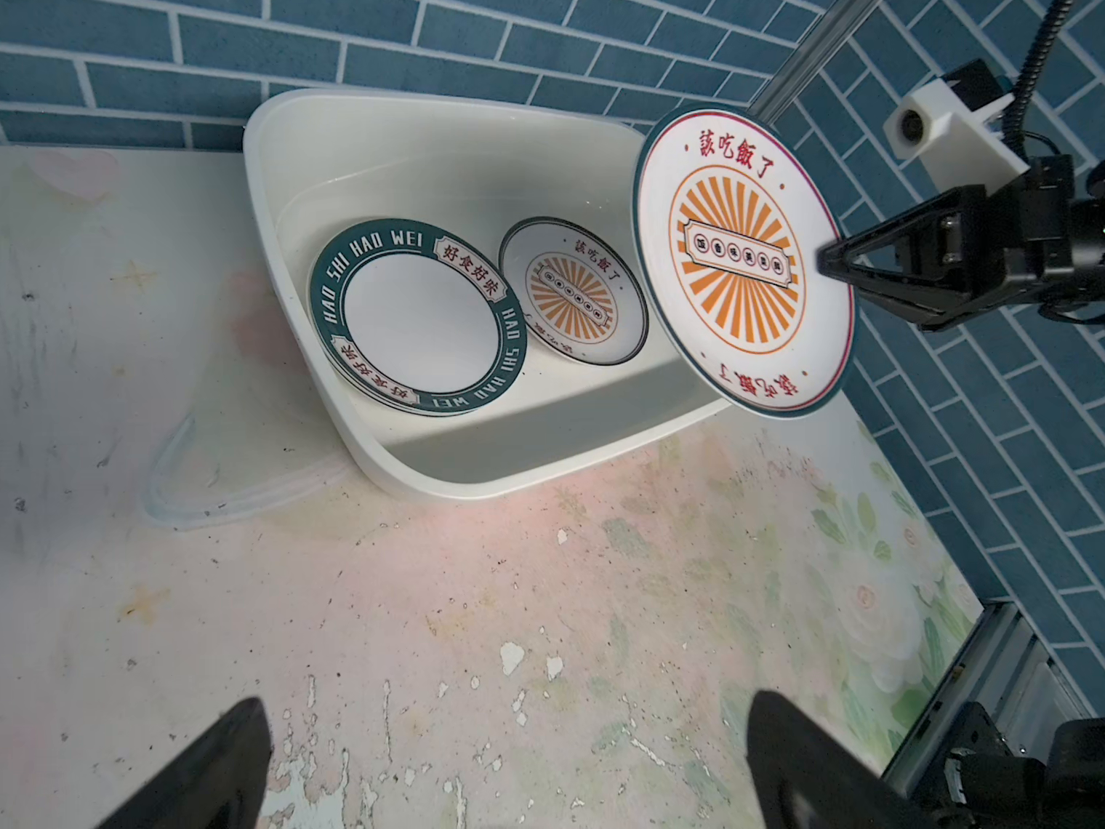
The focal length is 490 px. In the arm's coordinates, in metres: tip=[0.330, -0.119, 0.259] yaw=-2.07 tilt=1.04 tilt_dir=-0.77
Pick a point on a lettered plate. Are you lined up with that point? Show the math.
Lettered plate: pixel (419, 315)
Where the gripper would land if lowered vertically: (342, 713)
Gap right in the image ~ 0.016 m
Gap up in the image ~ 0.271 m
Image right, in the arm's axes = (cos(yaw), sin(yaw)) = (cos(-2.07), sin(-2.07)) = (-0.479, -0.878)
Image up, in the arm's axes = (-sin(yaw), cos(yaw)) = (0.878, -0.479)
Move = gap right * image right + gap up * image up = 0.016 * (-0.479, -0.878) + 0.271 * (0.878, -0.479) = (0.230, -0.144) m
New position = tip + move = (0.330, -0.119) + (0.230, -0.144) = (0.560, -0.263) m
Distance to move = sqrt(0.230**2 + (-0.144)**2) = 0.271 m
Lined up (within 0.02 m)? 0.271 >= 0.02, so no
